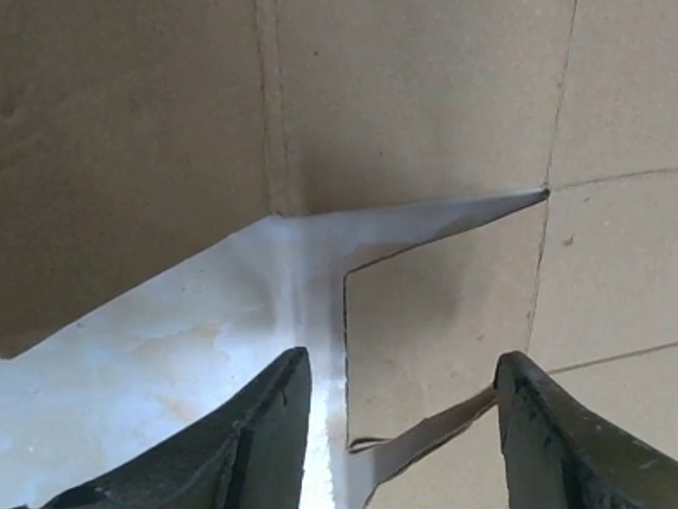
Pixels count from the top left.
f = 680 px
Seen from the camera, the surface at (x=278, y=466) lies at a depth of 0.113 m.
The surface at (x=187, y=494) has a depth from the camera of 0.075 m.
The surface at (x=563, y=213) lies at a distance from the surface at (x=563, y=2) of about 0.050 m.
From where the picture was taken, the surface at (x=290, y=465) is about 0.125 m away.
